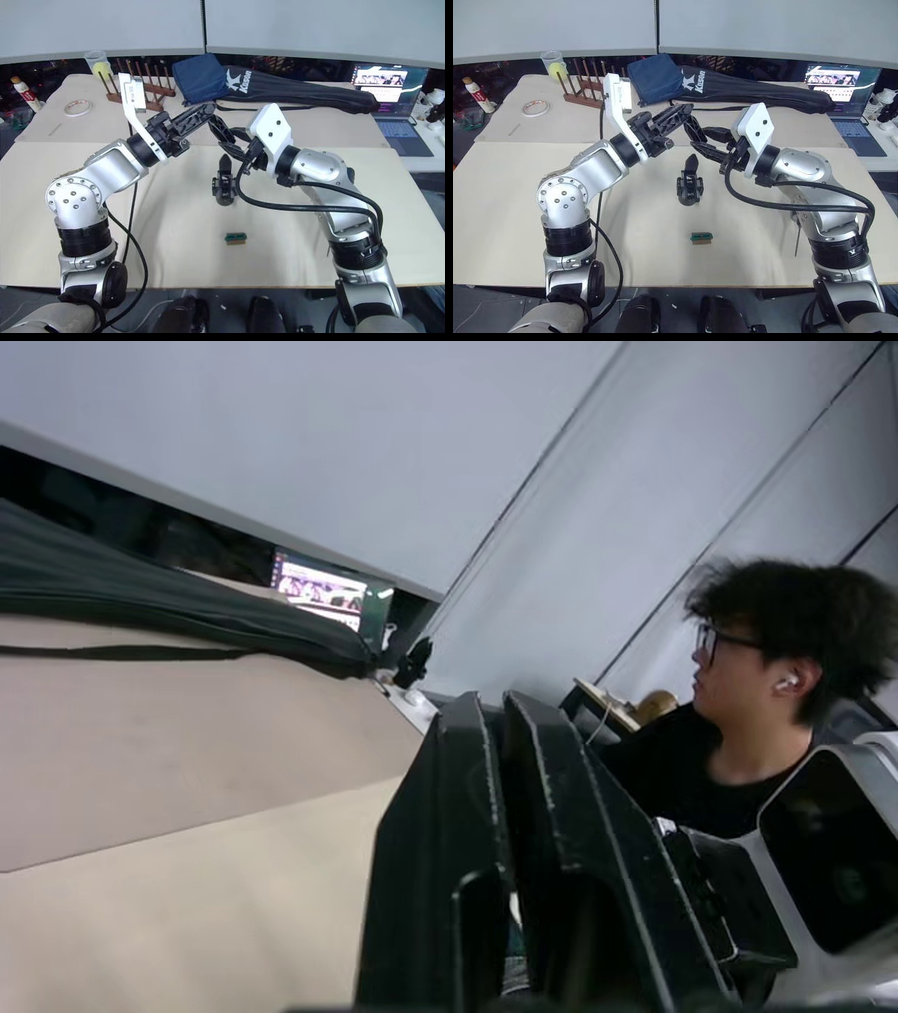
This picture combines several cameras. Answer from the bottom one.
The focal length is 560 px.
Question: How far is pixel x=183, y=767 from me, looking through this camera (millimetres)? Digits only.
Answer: 393

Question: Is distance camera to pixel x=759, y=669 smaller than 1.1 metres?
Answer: yep

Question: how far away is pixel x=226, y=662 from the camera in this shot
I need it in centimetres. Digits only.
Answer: 56.4

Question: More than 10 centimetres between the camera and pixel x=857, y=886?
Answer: yep

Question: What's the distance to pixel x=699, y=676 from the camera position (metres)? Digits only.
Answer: 0.808

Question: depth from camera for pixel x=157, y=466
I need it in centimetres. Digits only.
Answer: 77.8

